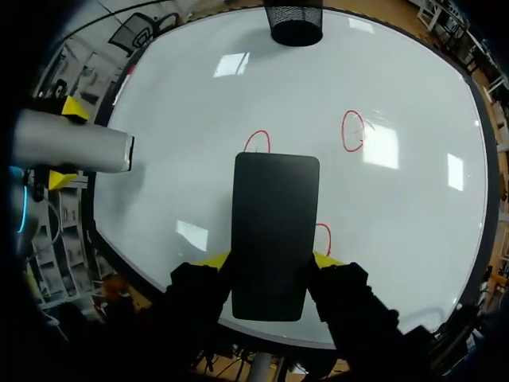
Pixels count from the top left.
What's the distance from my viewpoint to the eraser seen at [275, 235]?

9.0 cm

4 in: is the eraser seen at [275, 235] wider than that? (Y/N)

N

